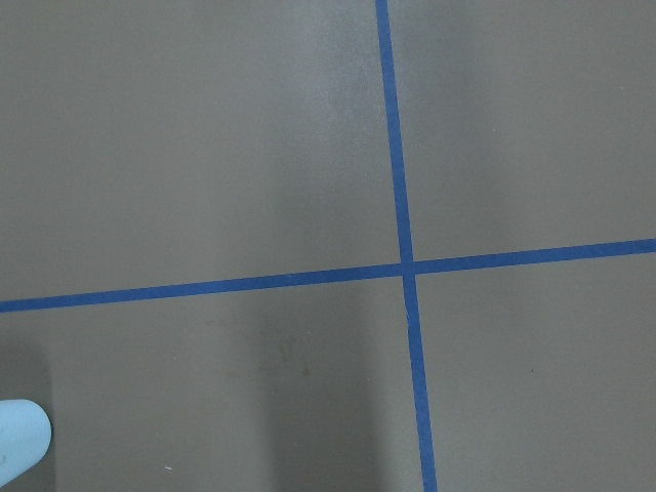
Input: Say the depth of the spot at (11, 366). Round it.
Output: About 41 centimetres
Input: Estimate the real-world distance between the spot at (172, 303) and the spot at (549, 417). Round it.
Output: About 31 centimetres
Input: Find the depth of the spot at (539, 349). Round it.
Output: About 35 centimetres
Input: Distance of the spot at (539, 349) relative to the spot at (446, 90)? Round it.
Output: About 21 centimetres
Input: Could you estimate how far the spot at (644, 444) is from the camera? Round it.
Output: About 34 centimetres
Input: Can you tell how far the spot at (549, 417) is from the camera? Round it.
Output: About 35 centimetres
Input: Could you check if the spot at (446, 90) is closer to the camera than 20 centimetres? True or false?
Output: False
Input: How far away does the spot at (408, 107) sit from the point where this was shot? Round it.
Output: About 39 centimetres
